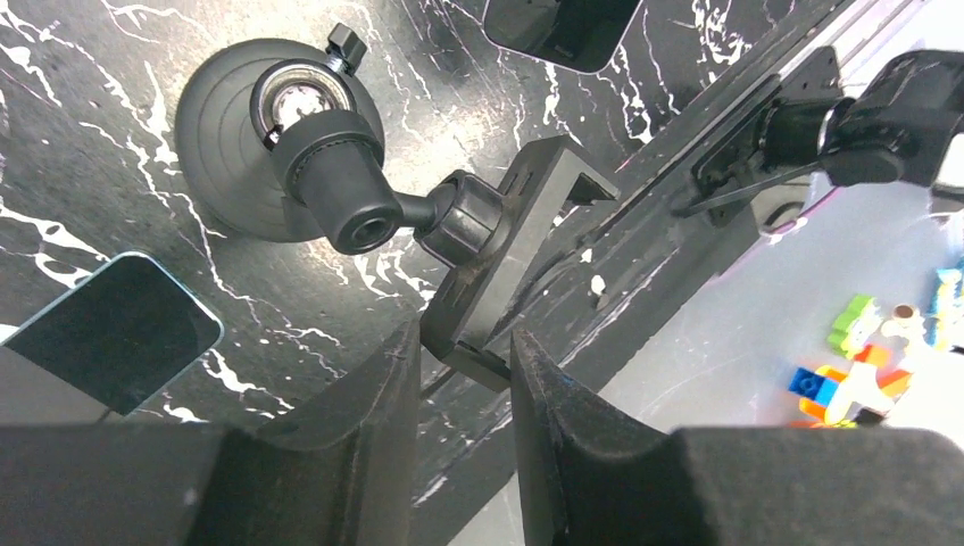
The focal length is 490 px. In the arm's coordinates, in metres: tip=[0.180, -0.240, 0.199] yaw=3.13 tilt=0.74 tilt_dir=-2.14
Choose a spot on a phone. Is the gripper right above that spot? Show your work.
Phone: at (125, 330)
Going straight down, the gripper lands at: (465, 336)
Error right in the picture ≈ -0.122 m
Error up in the picture ≈ -0.045 m
Picture right, in the arm's axes = (cos(yaw), sin(yaw)) = (cos(3.13), sin(3.13)) = (-1.000, 0.012)
Picture up, in the arm's axes = (-sin(yaw), cos(yaw)) = (-0.012, -1.000)
Move = error right × picture right + error up × picture up = -0.122 × (-1.000, 0.012) + (-0.045) × (-0.012, -1.000) = (0.123, 0.044) m
New position = tip + move = (0.180, -0.240) + (0.123, 0.044) = (0.303, -0.196) m
Distance to move = √(0.123² + 0.044²) = 0.131 m
Lined up (within 0.02 m)? 0.131 ≥ 0.02, so no
